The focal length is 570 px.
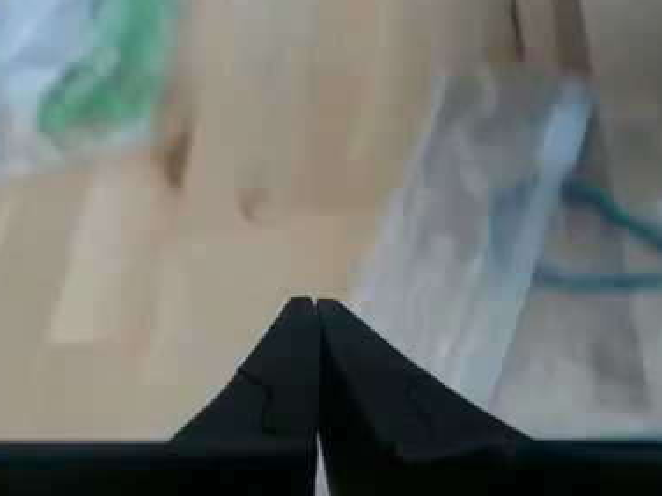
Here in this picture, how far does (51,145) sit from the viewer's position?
0.772 feet

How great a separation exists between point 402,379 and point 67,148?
0.206m

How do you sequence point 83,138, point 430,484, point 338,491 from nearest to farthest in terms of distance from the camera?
point 430,484 < point 338,491 < point 83,138

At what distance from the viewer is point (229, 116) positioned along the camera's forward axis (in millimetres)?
204

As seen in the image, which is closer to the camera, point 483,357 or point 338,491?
point 338,491

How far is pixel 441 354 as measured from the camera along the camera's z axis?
0.143 meters

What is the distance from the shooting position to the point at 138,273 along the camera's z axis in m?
0.187

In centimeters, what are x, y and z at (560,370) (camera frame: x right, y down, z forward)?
(5.0, 2.7, 13.3)

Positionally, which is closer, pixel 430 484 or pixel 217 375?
pixel 430 484

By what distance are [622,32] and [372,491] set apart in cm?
14.9

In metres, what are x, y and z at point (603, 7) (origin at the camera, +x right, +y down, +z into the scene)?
(0.077, -0.069, 0.170)

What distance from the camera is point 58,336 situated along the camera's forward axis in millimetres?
188

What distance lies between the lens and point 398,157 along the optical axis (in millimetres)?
172

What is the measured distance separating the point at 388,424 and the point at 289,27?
183 millimetres

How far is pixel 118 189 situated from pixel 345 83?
0.306 ft

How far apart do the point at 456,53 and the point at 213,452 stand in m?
0.170

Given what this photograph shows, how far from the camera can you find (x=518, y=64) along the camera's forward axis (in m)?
0.171

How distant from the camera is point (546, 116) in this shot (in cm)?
16.1

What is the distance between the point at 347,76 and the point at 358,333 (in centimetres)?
12.5

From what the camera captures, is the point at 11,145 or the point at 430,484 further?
the point at 11,145

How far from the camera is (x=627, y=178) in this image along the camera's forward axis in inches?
5.75

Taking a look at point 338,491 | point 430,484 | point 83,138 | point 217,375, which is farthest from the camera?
point 83,138

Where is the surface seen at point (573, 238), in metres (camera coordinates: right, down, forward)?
(0.058, -0.002, 0.144)
